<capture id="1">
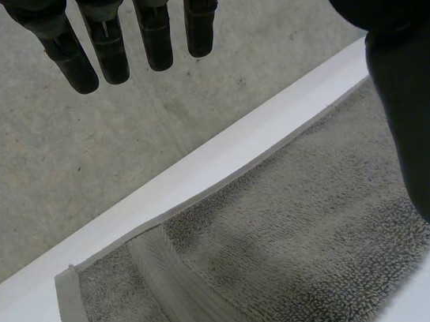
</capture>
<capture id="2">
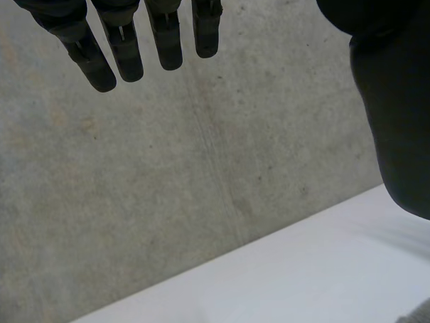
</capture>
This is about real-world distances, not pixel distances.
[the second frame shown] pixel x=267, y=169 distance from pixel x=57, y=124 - 50.6 centimeters
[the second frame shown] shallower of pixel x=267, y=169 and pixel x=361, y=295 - Pixel x=361, y=295
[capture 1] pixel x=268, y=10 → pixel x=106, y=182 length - 57.6 centimeters
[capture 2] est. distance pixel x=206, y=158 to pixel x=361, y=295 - 41.9 centimeters
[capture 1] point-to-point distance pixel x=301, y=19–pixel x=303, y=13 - 1.8 centimeters
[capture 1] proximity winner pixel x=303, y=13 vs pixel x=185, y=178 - Pixel x=185, y=178
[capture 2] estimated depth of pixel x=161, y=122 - 65.7 centimeters
